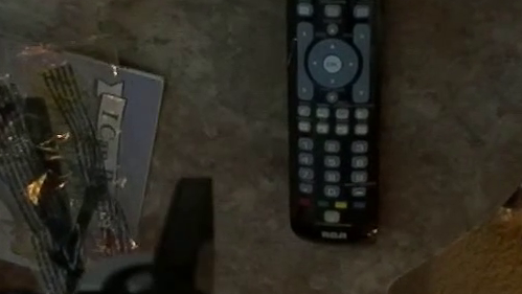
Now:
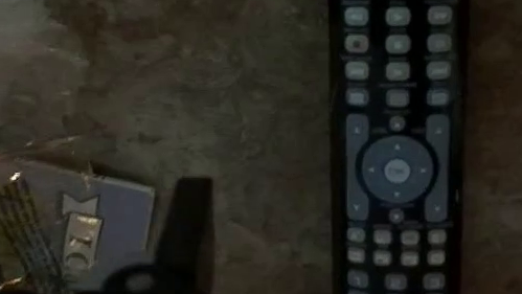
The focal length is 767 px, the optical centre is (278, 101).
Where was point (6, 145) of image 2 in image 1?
[57, 41]
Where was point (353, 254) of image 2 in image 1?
[302, 125]
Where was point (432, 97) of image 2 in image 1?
[357, 11]
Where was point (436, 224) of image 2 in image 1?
[361, 104]
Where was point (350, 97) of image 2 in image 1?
[300, 10]
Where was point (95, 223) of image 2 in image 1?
[121, 102]
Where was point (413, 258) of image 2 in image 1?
[344, 129]
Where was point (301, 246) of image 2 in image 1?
[270, 124]
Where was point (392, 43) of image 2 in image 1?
out of view
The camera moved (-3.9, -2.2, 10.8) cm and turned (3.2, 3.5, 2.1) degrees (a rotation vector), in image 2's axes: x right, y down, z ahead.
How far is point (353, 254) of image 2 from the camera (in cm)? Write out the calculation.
In image 1: (302, 125)
Lens distortion: small
With the camera's turn undone = (302, 125) rotated by (-3.2, -3.5, -2.1) degrees = (257, 168)
Parallax in x = 257 - 353 = -96 px
Pixels from centre = 257 - 278 = -21 px
Depth = (focal length × move right - pixels from centre × move ahead) / parallax = (767 × (-3.9) - (-21) × 10.8) / (-96) = (-2991.3 - (-226.8)) / (-96) = -2764.5 / (-96) = 28.8 cm
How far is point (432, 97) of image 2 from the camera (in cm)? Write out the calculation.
In image 1: (357, 11)
Lens distortion: small
With the camera's turn undone = (357, 11) rotated by (-3.2, -3.5, -2.1) degrees = (307, 53)
Parallax in x = 307 - 432 = -125 px
Pixels from centre = 307 - 278 = 29 px
Depth = (focal length × move right - pixels from centre × move ahead) / parallax = (767 × (-3.9) - 29 × 10.8) / (-125) = (-2991.3 - 313.2) / (-125) = -3304.5 / (-125) = 26.4 cm
